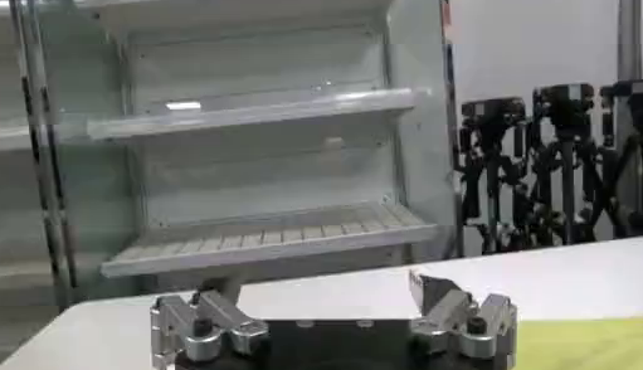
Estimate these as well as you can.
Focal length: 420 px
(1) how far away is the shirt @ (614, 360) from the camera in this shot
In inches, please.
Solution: I'd estimate 14.8 in.
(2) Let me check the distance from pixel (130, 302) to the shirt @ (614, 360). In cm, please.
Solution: It's about 60.0 cm.
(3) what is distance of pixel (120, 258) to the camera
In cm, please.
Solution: Roughly 109.9 cm from the viewpoint.
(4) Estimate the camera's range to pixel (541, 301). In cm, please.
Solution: That's 51.2 cm.
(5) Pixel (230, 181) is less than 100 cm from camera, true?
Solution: No.
